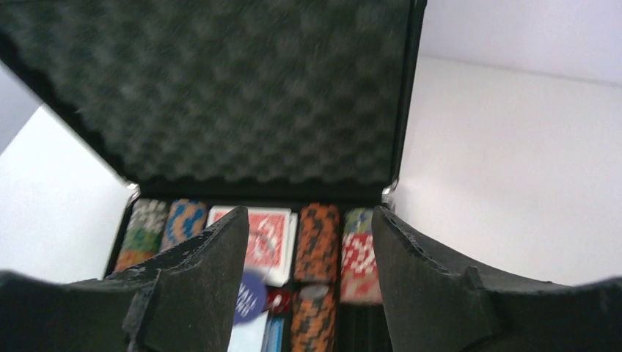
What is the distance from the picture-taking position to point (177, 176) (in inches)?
13.44

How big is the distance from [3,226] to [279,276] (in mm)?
377

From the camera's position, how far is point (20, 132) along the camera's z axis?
0.461m

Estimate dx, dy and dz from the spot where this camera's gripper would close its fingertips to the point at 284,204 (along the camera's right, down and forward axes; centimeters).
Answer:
(-2.8, 1.1, 16.7)

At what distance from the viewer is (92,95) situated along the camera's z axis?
262 mm

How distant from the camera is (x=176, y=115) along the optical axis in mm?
272

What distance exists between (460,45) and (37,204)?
22.43 inches

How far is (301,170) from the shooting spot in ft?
1.027

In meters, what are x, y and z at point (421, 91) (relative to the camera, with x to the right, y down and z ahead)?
(0.132, -0.104, 0.388)

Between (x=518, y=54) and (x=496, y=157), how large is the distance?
0.131 metres

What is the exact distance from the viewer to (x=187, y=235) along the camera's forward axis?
314mm

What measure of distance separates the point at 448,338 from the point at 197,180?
314 mm

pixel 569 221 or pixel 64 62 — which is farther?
pixel 569 221

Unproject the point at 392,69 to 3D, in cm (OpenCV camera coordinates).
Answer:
(5.4, -7.2, 21.4)

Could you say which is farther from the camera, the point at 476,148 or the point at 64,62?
the point at 476,148

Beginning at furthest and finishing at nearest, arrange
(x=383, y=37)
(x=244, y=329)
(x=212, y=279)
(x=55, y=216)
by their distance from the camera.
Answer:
(x=55, y=216)
(x=244, y=329)
(x=383, y=37)
(x=212, y=279)

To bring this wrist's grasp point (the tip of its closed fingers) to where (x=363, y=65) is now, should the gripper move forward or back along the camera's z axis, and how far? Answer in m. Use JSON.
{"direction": "forward", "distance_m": 0.064}

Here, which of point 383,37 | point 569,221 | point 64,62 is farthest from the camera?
point 569,221

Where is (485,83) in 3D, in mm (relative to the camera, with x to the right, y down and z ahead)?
(207, -111, 378)

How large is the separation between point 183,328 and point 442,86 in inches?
15.45

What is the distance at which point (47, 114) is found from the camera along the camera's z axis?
467mm

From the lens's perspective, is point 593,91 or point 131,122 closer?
point 131,122

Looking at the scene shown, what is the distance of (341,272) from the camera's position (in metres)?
0.287

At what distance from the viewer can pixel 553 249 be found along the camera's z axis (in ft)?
0.980

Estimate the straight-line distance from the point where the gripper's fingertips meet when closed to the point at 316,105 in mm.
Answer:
120

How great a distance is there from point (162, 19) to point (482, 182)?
323mm

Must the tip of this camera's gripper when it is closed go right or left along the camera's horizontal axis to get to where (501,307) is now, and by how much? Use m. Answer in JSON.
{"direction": "right", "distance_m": 0.031}
